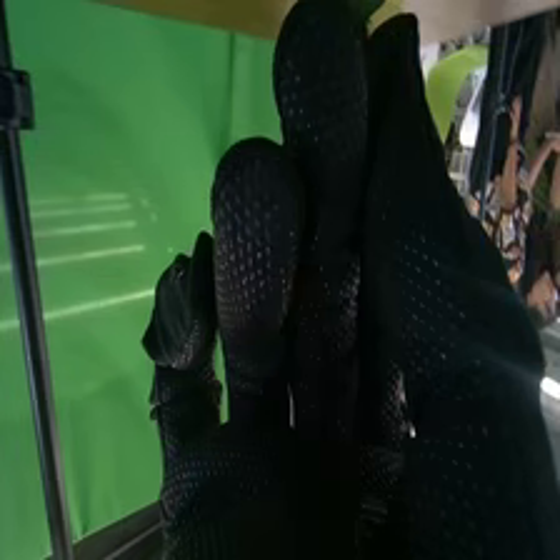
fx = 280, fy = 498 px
What's the depth to the green backdrop located at (101, 238)? Round it.
Answer:
Roughly 101 cm.
Depth estimate for point (113, 178), please. Round it.
Answer:
Maybe 101 cm.
Tell me the distance from the viewpoint to point (106, 326). Round it.
Answer:
It's roughly 105 cm from the lens.
Please tell me the depth of point (48, 221) as seen from the camera. Round it.
Answer:
92 cm.
depth of point (111, 116)
Round it.
Answer:
Around 99 cm.
If you stretched a string from point (48, 221) straight to the green backdrop located at (101, 238), how long would it be? Round it.
Answer:
About 15 cm.
Using depth, how far is point (106, 326) from point (111, 116)? Round it.
Answer:
Best guess: 43 cm.
